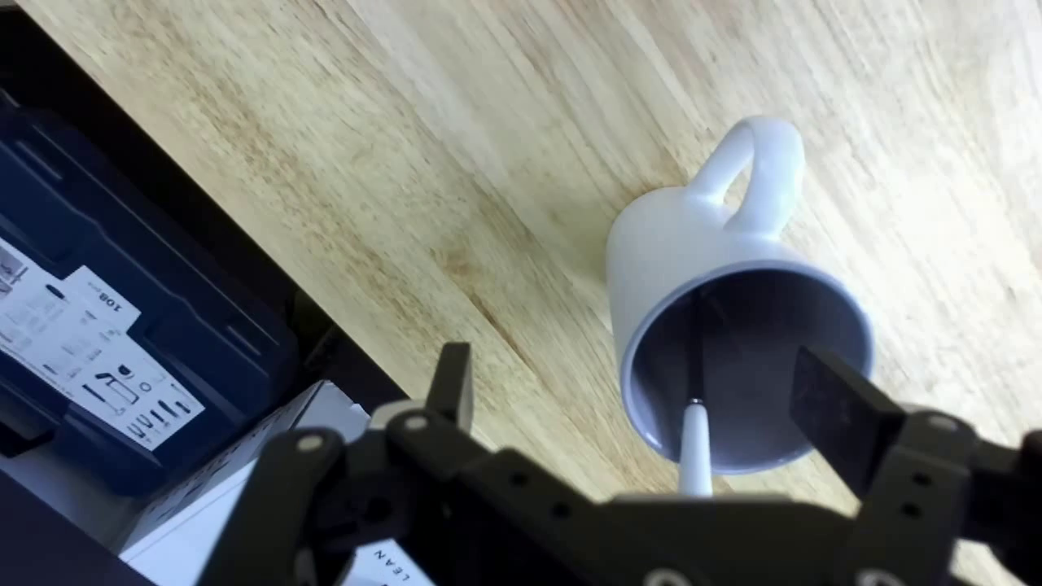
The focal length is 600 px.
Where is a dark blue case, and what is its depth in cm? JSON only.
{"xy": [171, 277], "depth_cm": 58.1}
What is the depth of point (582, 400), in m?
0.360
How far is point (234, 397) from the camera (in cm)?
62.6
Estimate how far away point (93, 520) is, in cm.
65.1
